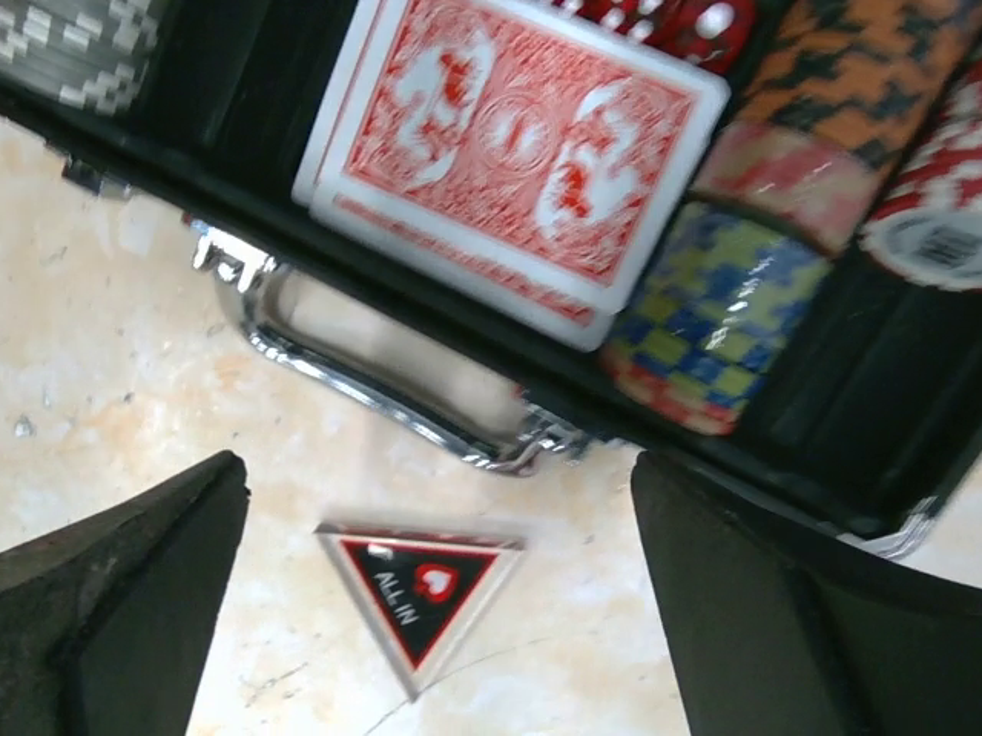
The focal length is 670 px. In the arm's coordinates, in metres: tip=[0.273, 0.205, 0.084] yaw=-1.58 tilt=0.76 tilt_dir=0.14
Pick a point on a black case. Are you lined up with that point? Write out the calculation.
Black case: at (909, 364)
Spot straight below the gripper: (476, 410)
Offset right in the picture ≈ 0.124 m
Offset up in the picture ≈ 0.018 m
Picture right, in the arm's axes = (cos(yaw), sin(yaw)) = (cos(-1.58), sin(-1.58)) = (-0.009, -1.000)
Picture up, in the arm's axes = (-sin(yaw), cos(yaw)) = (1.000, -0.009)
Move = offset right × picture right + offset up × picture up = 0.124 × (-0.009, -1.000) + 0.018 × (1.000, -0.009) = (0.017, -0.124) m
New position = tip + move = (0.273, 0.205) + (0.017, -0.124) = (0.290, 0.081) m
Distance to move = √(0.017² + (-0.124)²) = 0.125 m
Lined up (within 0.02 m)? 0.125 ≥ 0.02, so no
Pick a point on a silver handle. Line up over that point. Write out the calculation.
Silver handle: at (250, 272)
Spot straight below the gripper: (476, 410)
Offset right in the picture ≈ -0.058 m
Offset up in the picture ≈ 0.043 m
Picture right, in the arm's axes = (cos(yaw), sin(yaw)) = (cos(-1.58), sin(-1.58)) = (-0.009, -1.000)
Picture up, in the arm's axes = (-sin(yaw), cos(yaw)) = (1.000, -0.009)
Move = offset right × picture right + offset up × picture up = -0.058 × (-0.009, -1.000) + 0.043 × (1.000, -0.009) = (0.044, 0.058) m
New position = tip + move = (0.273, 0.205) + (0.044, 0.058) = (0.317, 0.263) m
Distance to move = √(0.044² + 0.058²) = 0.073 m
Lined up already (within 0.02 m)? 0.073 ≥ 0.02, so no
